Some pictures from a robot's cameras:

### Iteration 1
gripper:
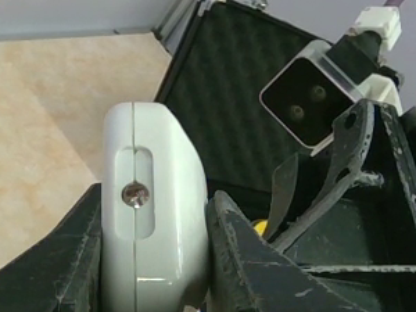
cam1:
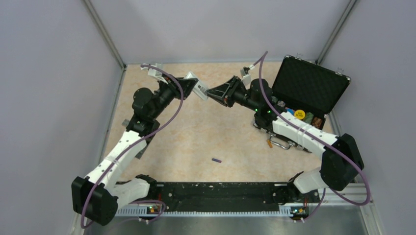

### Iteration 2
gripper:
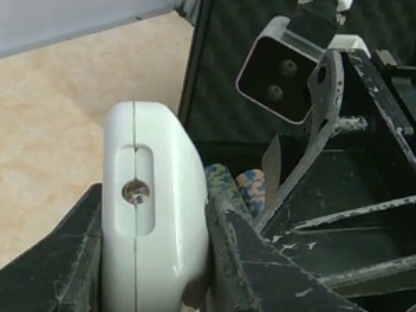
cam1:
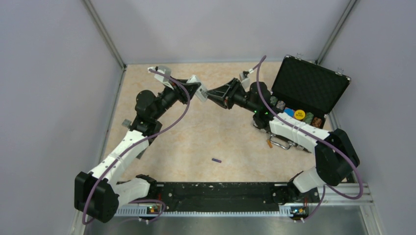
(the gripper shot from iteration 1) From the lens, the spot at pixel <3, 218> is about 55.5 centimetres away.
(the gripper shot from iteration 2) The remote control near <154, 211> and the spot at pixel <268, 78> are 20.4 centimetres apart.
